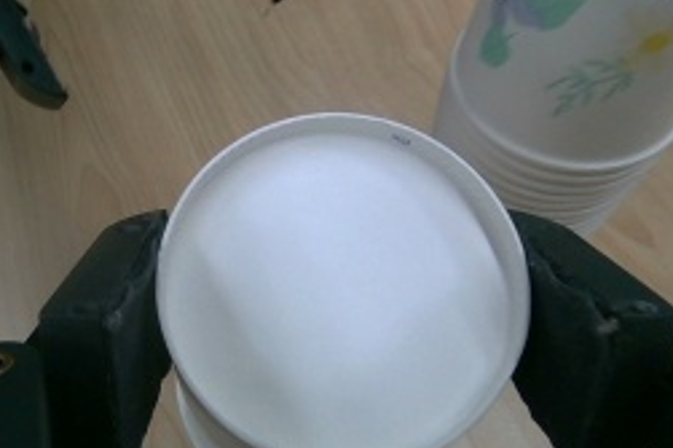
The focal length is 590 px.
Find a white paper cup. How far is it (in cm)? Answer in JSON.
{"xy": [344, 277], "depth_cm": 8.5}
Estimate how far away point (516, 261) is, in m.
0.082
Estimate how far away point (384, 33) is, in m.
0.325
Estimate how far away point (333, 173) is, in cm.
9.2
